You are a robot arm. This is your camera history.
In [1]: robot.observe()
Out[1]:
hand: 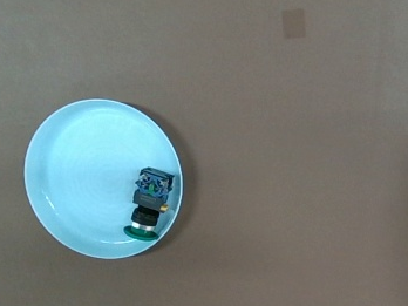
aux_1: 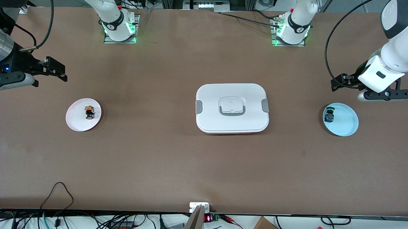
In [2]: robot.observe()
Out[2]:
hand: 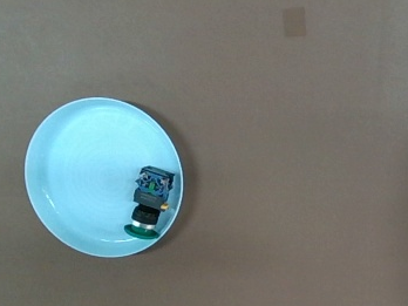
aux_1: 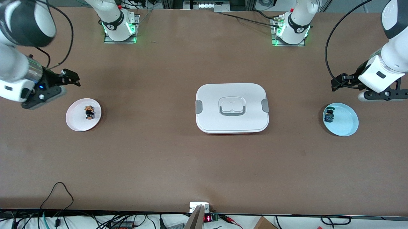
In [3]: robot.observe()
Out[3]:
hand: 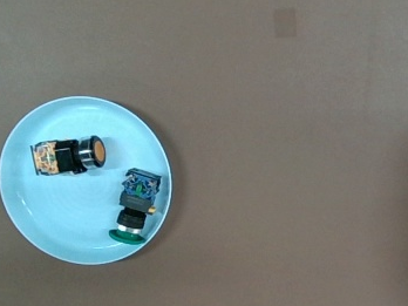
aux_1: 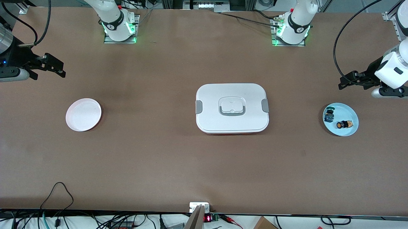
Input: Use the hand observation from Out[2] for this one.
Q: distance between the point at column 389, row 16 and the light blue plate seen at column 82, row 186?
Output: Straight line: 39.5 centimeters.
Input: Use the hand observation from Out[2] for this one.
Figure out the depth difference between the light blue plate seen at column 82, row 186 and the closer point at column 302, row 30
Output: 7.5 centimeters.
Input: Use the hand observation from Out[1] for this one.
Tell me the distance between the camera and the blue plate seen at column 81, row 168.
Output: I'd say 55.8 centimeters.
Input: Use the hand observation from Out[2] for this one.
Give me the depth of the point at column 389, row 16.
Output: It's roughly 46.5 centimeters from the lens.
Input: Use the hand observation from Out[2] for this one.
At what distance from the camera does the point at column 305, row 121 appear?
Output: Maybe 49.6 centimeters.
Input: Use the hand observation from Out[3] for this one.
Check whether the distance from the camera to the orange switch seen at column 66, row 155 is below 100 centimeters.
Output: Yes
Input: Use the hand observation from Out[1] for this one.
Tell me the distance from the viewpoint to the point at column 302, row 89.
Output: Somewhere near 49.3 centimeters.
